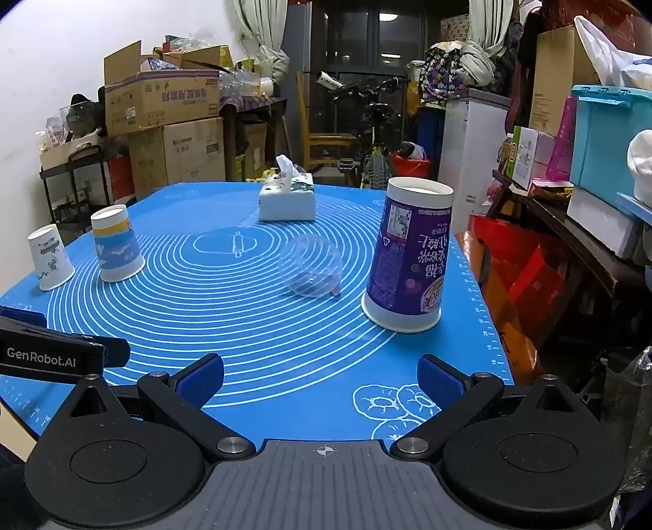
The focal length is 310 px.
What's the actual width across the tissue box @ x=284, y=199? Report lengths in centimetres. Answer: 8.6 centimeters
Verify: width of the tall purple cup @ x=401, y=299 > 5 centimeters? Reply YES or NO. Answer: YES
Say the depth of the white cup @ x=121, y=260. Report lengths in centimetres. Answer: 30.7 centimeters
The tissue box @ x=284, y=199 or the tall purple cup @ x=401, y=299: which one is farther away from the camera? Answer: the tissue box
